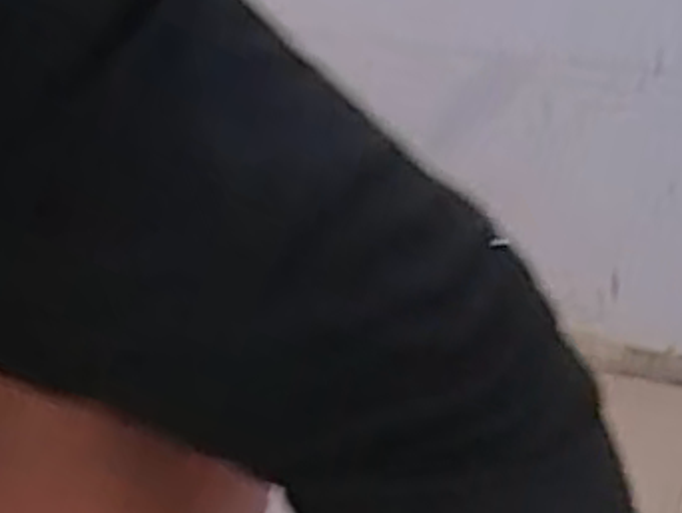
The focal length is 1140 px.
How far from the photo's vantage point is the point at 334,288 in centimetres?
26.1

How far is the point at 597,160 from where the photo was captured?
2.507 ft

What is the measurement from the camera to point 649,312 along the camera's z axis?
0.82m

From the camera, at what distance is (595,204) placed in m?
0.78

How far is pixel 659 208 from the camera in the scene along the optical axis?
2.497 ft

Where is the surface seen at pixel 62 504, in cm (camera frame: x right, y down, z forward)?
(-7.6, 6.8, 31.9)

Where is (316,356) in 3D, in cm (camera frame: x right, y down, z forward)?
(-0.6, 2.4, 27.0)

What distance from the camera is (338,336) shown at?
26.7 cm

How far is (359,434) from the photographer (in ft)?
0.92

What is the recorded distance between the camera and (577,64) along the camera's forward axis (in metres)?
0.74

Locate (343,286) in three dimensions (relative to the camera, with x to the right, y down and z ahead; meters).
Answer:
(0.001, 0.007, 0.260)

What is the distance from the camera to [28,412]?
29.5 cm
